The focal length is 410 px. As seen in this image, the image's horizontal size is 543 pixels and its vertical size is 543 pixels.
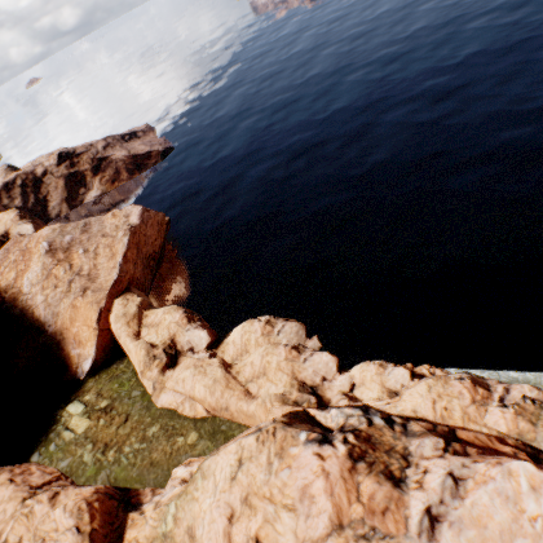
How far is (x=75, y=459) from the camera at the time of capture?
99.9 feet

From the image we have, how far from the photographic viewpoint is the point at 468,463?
1906 cm

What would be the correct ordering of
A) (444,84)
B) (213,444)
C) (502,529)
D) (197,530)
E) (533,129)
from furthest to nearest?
(444,84), (533,129), (213,444), (197,530), (502,529)

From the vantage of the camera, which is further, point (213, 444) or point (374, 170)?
point (374, 170)

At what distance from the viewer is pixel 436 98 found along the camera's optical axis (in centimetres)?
6117

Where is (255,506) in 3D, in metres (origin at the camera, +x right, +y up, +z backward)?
(-0.83, -10.81, -18.74)

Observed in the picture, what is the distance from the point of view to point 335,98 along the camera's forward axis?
239ft

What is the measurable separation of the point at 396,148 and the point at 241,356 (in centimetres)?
3466

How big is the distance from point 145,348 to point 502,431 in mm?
26708

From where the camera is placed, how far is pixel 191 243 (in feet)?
179

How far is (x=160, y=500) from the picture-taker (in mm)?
23719

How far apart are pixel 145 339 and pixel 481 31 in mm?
71468

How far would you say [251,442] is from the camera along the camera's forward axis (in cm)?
2131

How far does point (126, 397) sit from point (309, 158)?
4157 centimetres

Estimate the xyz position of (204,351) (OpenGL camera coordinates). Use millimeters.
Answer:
(-6306, -7353, -37372)

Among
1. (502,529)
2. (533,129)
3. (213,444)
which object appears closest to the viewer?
(502,529)

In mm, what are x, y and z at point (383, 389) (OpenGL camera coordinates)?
(7421, -8157, -29450)

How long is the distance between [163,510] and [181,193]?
52.4 m

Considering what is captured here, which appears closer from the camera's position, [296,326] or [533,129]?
[296,326]

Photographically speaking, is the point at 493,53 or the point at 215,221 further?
the point at 493,53

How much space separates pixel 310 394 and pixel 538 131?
1550 inches

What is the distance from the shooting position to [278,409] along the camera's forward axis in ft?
90.1

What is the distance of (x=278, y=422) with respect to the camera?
2244 cm
